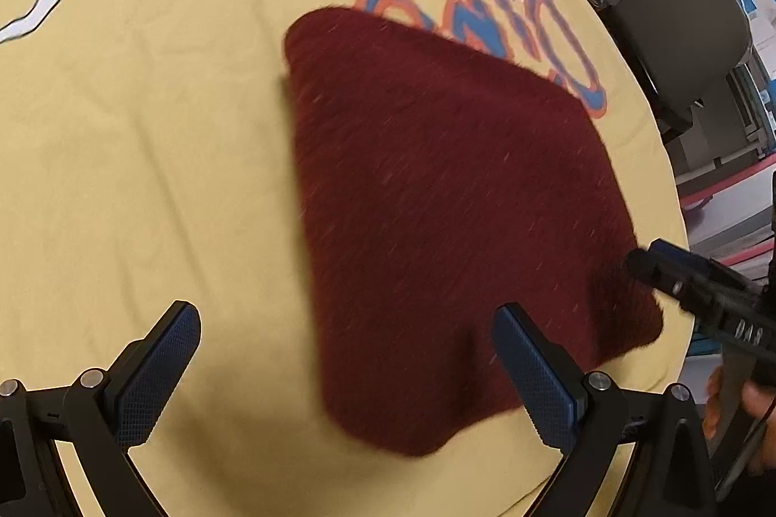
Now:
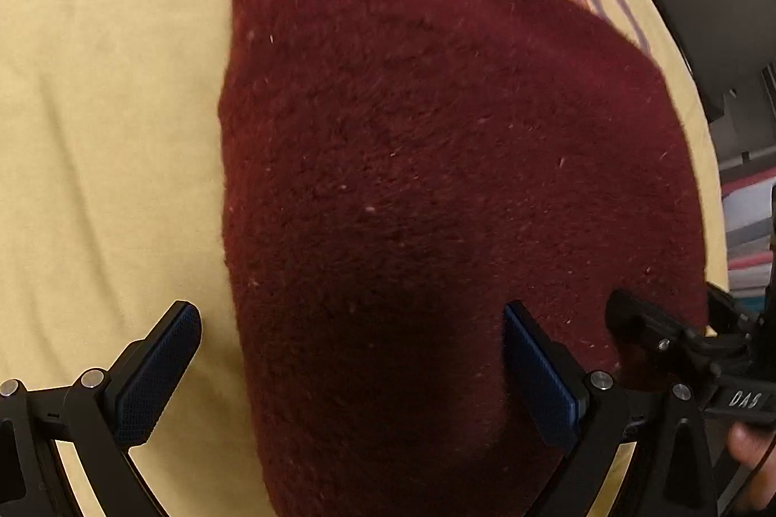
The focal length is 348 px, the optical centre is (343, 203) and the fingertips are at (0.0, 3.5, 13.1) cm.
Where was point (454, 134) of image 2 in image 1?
[440, 172]
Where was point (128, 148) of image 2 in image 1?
[212, 168]
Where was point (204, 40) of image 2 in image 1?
[261, 96]
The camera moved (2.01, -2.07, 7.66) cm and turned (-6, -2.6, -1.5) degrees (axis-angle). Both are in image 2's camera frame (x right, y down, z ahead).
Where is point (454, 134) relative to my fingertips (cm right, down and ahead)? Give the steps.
Match in image 1: (440, 172)
Lens distortion: too large to triangulate
Depth by eye ≈ 12.5 cm
Right of the camera ≈ 4.2 cm
Down from the camera ≈ -2.6 cm
From the fingertips = (right, down, depth) - fingertips = (4.2, -2.6, 12.5) - (0.0, 3.5, 13.1) = (4.2, -6.1, -0.6) cm
If I closed now, would that point be between the fingertips? no
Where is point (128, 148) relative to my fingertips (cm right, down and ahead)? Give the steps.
Match in image 1: (212, 168)
Lens distortion: too large to triangulate
Depth by eye ≈ 12.3 cm
Right of the camera ≈ -8.9 cm
Down from the camera ≈ -2.3 cm
From the fingertips = (right, down, depth) - fingertips = (-8.9, -2.3, 12.3) - (0.0, 3.5, 13.1) = (-8.9, -5.8, -0.8) cm
If I closed now, would that point be between the fingertips? no
